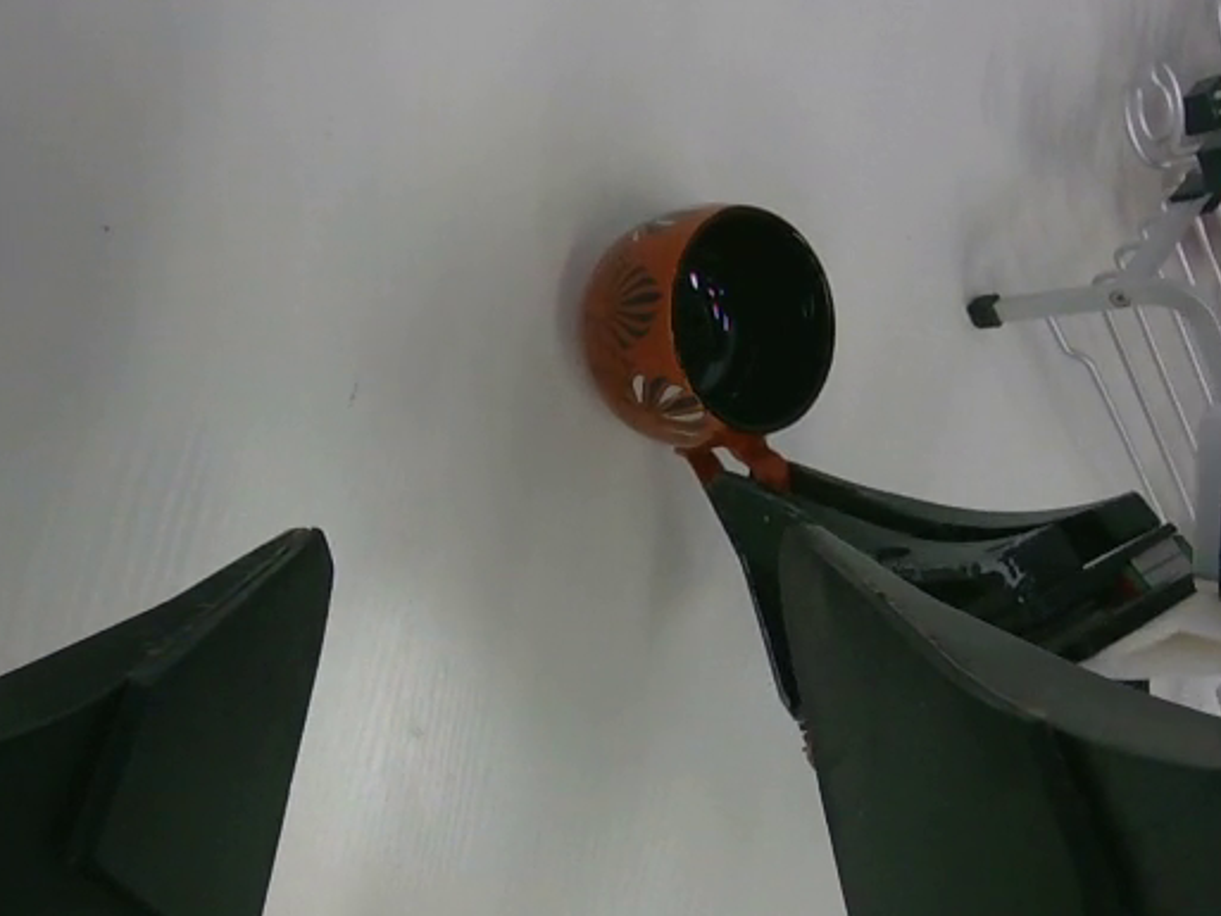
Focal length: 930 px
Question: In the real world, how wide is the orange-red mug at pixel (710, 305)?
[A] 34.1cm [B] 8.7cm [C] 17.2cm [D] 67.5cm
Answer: [B] 8.7cm

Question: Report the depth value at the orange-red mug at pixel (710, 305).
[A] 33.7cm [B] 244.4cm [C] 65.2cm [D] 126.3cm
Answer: [A] 33.7cm

